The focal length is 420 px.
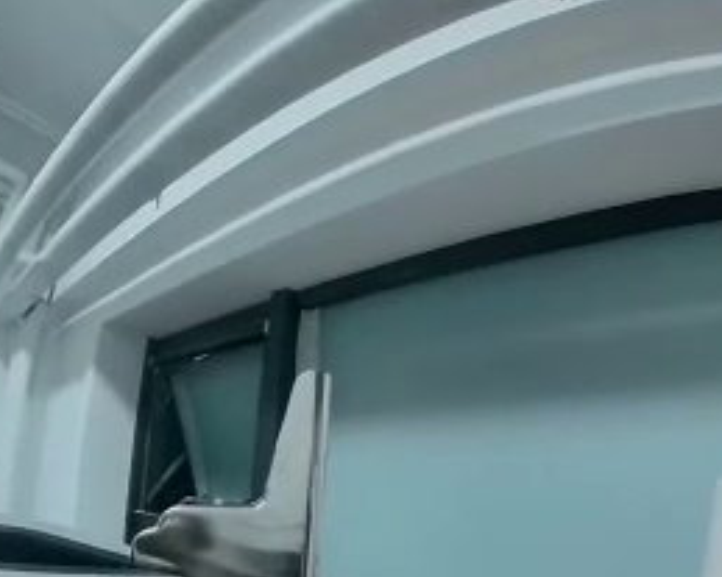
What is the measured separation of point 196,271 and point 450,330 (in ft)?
2.815

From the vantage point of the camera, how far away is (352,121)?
42.86 inches

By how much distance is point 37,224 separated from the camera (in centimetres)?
137.3

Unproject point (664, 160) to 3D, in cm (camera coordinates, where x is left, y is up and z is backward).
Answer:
(-65.8, 30.7, -84.3)

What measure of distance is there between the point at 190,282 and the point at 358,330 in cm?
61.4

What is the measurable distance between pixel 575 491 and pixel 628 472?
0.416 feet

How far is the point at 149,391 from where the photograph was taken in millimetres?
1804

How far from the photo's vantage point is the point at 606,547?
742 millimetres

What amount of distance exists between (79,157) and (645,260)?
1.558 m

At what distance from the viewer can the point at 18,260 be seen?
1.687 meters

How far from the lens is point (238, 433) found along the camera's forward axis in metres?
1.512

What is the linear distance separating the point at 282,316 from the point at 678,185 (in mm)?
1195

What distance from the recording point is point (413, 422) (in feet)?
3.668

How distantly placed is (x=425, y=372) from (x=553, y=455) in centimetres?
41.4

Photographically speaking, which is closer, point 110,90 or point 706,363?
point 706,363

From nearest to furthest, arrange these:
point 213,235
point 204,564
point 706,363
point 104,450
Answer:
1. point 204,564
2. point 706,363
3. point 213,235
4. point 104,450

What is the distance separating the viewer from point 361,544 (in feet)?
3.414

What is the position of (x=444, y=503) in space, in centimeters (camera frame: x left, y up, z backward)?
(-22.7, -54.0, -97.6)

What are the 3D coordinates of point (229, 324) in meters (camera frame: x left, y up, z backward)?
(0.515, -0.131, -1.606)

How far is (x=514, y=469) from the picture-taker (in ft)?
3.040

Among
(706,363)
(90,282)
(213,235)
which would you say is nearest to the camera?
(706,363)

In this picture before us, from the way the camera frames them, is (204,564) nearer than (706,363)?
Yes

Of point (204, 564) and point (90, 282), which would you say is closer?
point (204, 564)
